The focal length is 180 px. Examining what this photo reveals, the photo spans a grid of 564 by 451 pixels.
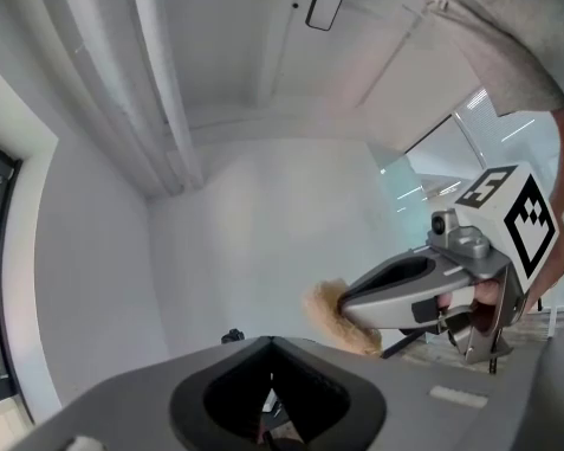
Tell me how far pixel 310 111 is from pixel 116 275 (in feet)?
9.132

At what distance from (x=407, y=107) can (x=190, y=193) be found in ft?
10.655

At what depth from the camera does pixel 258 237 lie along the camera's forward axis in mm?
1475

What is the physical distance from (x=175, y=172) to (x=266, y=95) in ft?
5.449

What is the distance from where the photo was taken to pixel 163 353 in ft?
3.151

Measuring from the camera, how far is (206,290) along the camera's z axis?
1253mm

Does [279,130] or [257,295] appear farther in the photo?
[279,130]

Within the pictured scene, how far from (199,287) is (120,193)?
35.38 inches

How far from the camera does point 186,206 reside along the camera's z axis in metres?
1.441

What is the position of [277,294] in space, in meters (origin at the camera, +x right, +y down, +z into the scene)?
(-0.034, 0.549, 1.354)

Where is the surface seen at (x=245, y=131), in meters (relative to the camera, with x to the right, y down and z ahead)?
(-0.420, -1.124, 2.007)

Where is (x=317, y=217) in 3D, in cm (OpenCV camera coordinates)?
(32.9, -8.0, 164.9)

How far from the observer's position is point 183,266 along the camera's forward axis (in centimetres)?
127.6

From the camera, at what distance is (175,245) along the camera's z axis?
1.316 meters

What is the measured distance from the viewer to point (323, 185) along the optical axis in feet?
5.843

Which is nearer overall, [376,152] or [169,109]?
[169,109]

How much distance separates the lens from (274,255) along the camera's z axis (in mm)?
1454

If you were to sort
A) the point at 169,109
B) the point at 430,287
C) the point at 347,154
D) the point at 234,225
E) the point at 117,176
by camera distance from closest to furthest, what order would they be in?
the point at 430,287 → the point at 169,109 → the point at 117,176 → the point at 234,225 → the point at 347,154

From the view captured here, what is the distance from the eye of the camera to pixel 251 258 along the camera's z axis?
4.608ft

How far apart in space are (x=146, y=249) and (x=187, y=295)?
510 mm

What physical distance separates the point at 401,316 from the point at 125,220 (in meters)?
1.436

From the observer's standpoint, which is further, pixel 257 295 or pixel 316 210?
pixel 316 210

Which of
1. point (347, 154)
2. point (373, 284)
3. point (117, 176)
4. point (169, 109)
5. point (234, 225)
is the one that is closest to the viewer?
point (373, 284)
